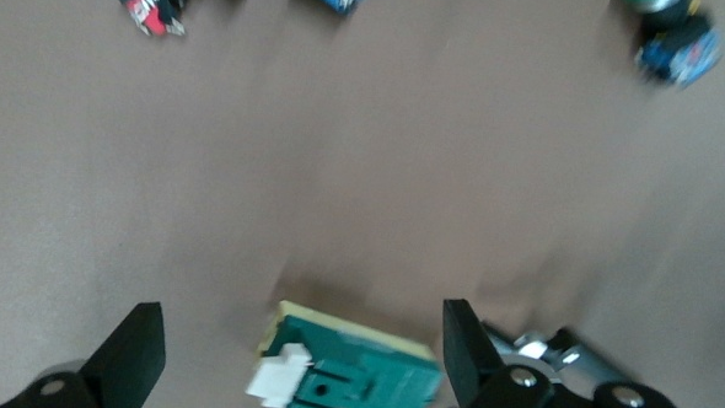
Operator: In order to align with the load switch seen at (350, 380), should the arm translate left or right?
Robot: Confirmed: right.
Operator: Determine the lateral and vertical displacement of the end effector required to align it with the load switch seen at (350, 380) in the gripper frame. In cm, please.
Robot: Move 2.1 centimetres right and 10.0 centimetres down.
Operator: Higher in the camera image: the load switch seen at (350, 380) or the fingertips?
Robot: The fingertips are higher in the camera image.
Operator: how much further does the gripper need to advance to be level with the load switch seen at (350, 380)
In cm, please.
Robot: 10.8 centimetres forward.
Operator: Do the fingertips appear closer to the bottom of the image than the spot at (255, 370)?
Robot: No.
